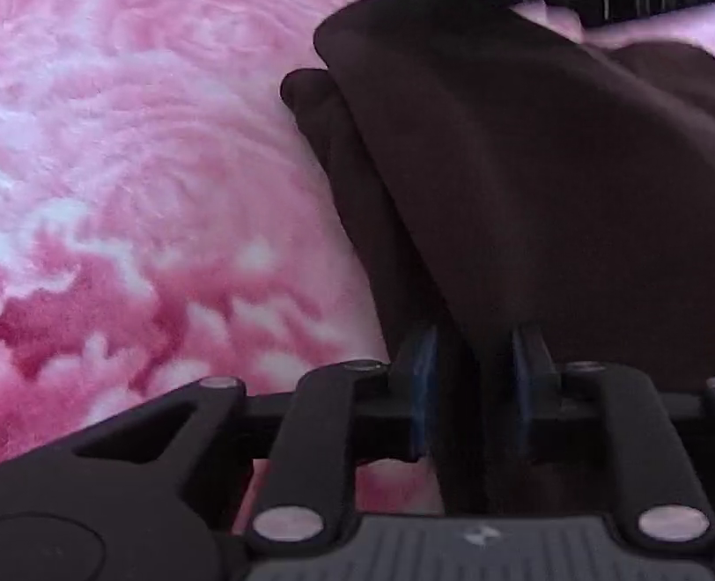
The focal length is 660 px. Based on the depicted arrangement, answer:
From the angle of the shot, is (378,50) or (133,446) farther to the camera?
(378,50)

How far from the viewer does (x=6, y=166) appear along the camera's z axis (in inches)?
8.21

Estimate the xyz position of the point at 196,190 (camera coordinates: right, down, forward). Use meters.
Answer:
(-0.058, -0.034, 0.229)

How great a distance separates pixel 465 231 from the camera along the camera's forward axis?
0.601 ft

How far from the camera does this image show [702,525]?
2.31 inches

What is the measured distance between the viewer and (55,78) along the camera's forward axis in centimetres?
24.4

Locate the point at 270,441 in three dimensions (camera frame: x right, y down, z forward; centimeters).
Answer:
(-1.3, 2.2, 9.5)

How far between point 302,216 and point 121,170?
0.227ft

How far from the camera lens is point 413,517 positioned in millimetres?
68

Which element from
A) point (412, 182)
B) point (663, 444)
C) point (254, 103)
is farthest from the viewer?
point (254, 103)

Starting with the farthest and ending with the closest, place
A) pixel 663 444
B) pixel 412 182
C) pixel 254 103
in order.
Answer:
1. pixel 254 103
2. pixel 412 182
3. pixel 663 444

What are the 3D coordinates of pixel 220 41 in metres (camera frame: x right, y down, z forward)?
(-0.068, -0.114, 0.290)

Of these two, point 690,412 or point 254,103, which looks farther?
point 254,103

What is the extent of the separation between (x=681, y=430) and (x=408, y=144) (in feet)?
0.454

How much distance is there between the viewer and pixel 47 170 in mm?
214

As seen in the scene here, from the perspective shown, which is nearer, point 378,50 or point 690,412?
point 690,412

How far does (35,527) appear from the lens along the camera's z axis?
64 mm

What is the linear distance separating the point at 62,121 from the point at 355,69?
11.7 centimetres

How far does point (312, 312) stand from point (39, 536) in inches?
5.95

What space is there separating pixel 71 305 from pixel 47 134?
0.080 meters

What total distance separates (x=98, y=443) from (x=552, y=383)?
0.071 meters

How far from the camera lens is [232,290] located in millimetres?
207

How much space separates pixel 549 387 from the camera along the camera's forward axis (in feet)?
0.339
